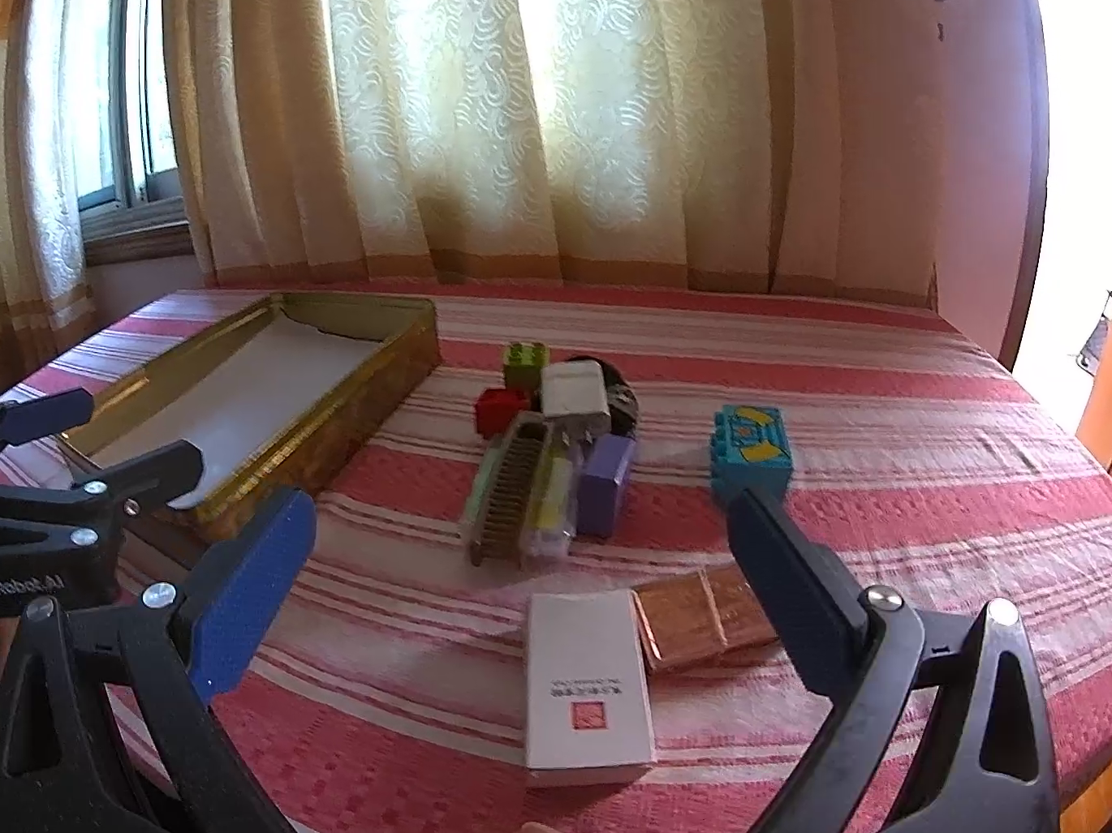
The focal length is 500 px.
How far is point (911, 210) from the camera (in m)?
0.456
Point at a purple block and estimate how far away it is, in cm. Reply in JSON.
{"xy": [602, 480], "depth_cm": 22.3}
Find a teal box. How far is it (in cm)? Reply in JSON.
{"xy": [747, 444], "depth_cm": 25.0}
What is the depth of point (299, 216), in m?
0.615
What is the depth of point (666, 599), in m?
0.179
